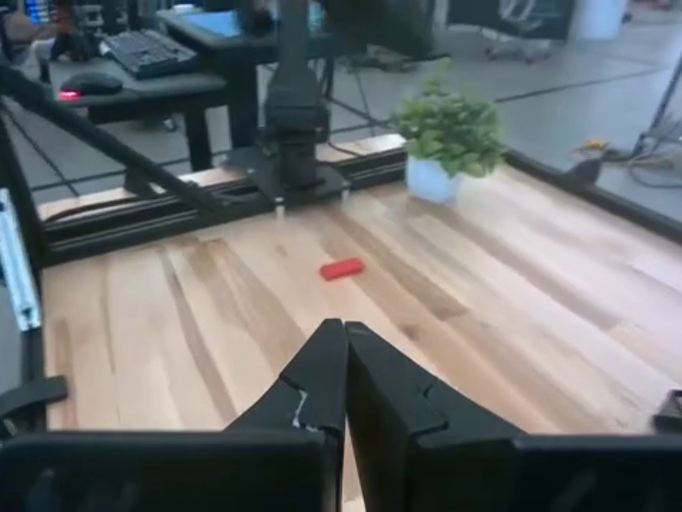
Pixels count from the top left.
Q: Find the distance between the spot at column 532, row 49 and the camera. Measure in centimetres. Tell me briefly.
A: Roughly 536 cm from the viewpoint.
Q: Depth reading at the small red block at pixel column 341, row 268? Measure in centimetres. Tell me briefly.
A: Around 54 cm.
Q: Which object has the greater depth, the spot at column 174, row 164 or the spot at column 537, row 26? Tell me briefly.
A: Probably the spot at column 537, row 26.
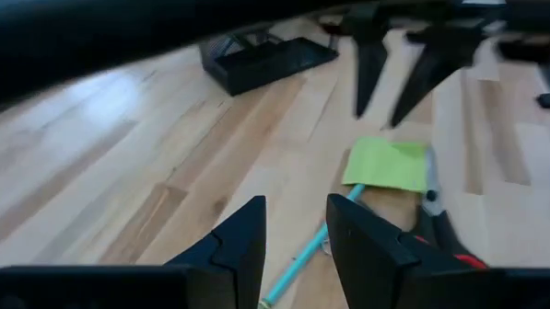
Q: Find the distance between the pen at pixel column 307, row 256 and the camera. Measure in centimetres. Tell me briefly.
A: Roughly 24 cm from the viewpoint.
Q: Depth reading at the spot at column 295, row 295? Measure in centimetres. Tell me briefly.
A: Around 22 cm.
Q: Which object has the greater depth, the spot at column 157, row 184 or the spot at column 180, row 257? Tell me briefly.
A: Probably the spot at column 157, row 184.
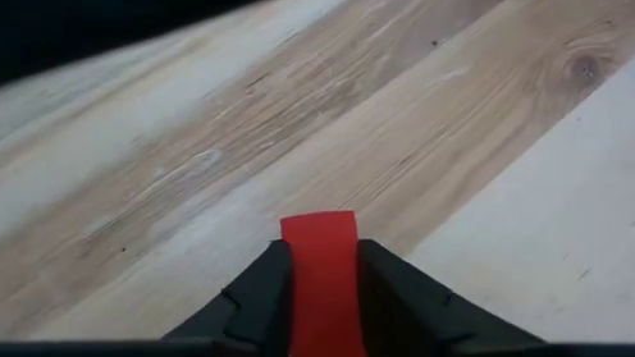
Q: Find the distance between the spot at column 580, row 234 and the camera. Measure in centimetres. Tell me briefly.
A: Roughly 12 cm from the viewpoint.
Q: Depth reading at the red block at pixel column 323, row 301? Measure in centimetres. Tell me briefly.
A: Around 10 cm.
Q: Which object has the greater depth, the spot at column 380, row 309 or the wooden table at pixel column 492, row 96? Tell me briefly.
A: Probably the wooden table at pixel column 492, row 96.
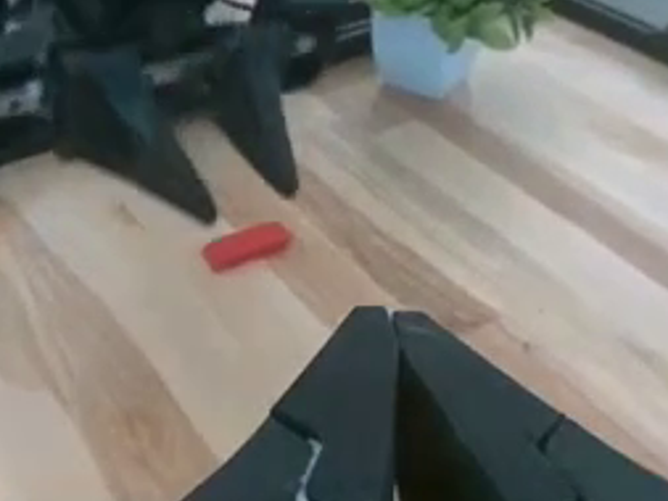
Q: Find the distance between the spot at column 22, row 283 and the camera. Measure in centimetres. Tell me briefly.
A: Roughly 48 cm from the viewpoint.
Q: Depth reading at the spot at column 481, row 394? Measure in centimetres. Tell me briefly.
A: Around 8 cm.
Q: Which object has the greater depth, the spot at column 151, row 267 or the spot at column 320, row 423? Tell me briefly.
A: Probably the spot at column 151, row 267.
